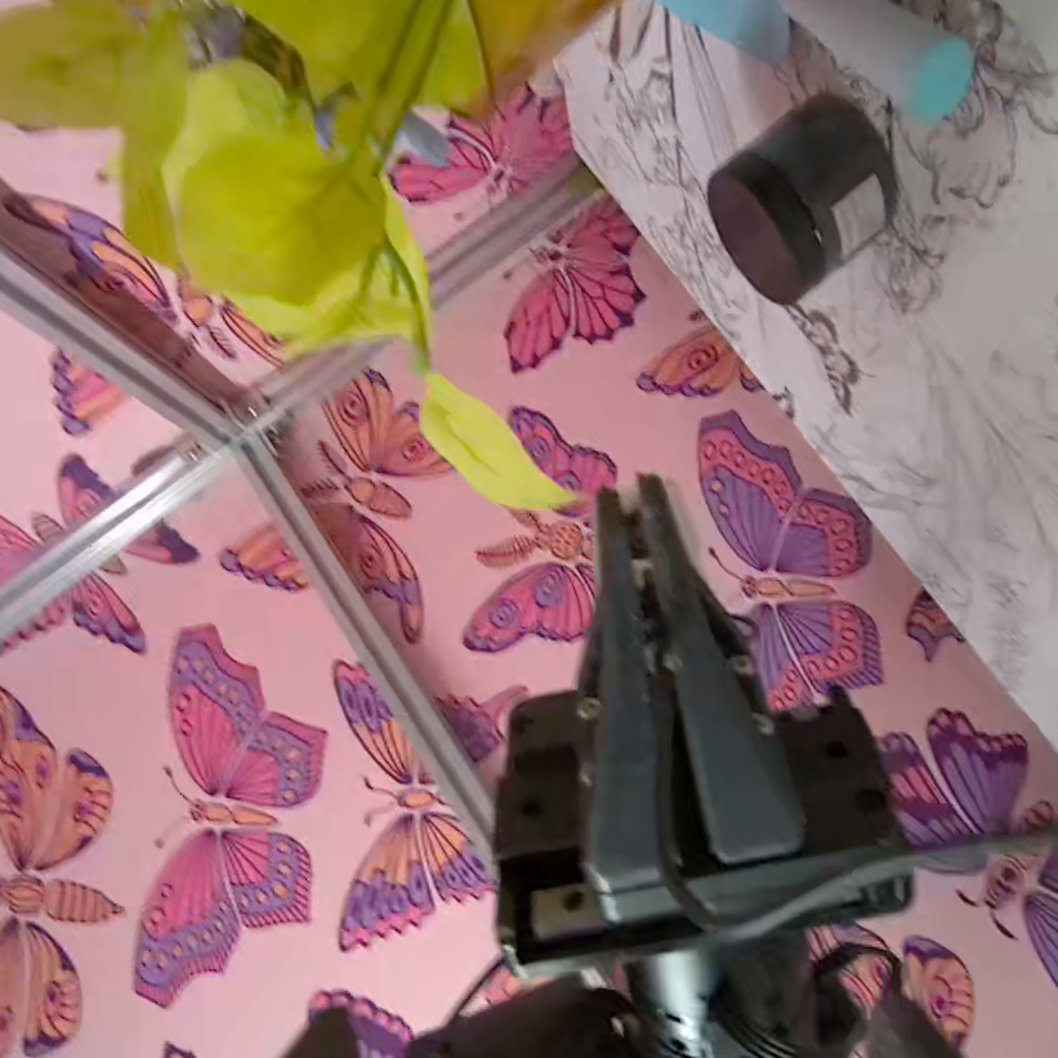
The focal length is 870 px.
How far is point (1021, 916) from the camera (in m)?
0.714
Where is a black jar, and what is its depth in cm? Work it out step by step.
Position in the image: (803, 192)
Opposite edges: (759, 138), (853, 254)
Size in the image = √((853 − 759)² + (254 − 138)²) = 149 px
True size ≈ 6.4 cm
Depth = focal length × true size / size in the image = 870 × 6.4 / 149 = 37.4 cm
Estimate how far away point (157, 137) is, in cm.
19.6
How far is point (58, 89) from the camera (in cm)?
24.6
